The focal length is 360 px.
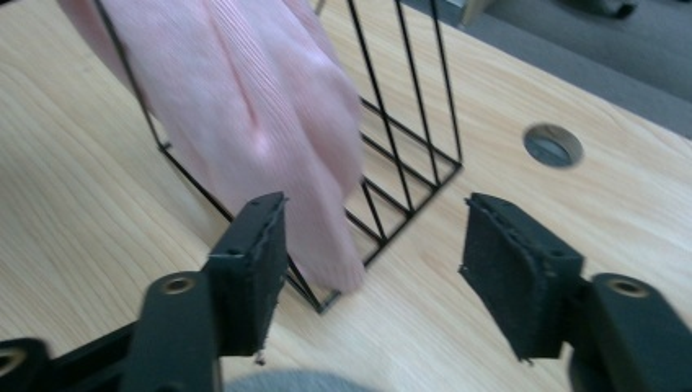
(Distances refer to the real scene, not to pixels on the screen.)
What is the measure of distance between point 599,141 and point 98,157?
421 millimetres

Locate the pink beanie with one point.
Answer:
[263,115]

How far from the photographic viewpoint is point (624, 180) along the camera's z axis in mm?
282

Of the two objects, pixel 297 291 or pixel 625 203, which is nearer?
pixel 297 291

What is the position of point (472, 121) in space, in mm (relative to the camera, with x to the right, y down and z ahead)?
(112, -65, 313)

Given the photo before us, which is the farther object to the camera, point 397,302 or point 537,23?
point 537,23

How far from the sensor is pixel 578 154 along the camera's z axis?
11.66 inches

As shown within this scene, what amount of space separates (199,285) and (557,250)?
0.226 ft

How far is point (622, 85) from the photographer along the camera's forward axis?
1.187 metres

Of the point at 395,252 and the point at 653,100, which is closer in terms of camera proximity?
the point at 395,252

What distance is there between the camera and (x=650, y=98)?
3.787 feet

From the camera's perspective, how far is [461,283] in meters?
0.236

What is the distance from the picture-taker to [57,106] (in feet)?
1.044

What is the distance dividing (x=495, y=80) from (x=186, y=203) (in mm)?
298

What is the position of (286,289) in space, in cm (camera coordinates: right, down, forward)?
(-3.9, 6.2, 23.3)

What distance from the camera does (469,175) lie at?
28.3 centimetres

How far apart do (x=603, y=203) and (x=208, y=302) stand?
304 millimetres

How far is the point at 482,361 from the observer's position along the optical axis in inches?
8.32
